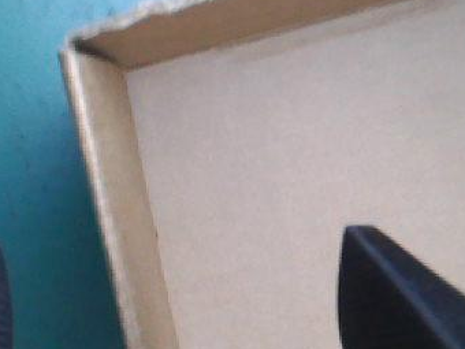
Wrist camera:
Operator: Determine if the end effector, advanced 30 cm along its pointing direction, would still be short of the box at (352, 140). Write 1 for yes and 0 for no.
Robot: 0
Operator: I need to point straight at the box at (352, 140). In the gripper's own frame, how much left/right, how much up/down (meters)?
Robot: Aligning the claw with the box at (352, 140) in the gripper frame takes 0.07 m right and 0.04 m down.
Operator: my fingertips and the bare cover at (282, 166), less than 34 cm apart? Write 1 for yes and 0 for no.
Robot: 1
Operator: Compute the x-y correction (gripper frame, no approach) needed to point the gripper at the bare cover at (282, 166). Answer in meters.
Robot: To center the bare cover at (282, 166) on the tool axis, the gripper moves 0.05 m right and 0.04 m down.
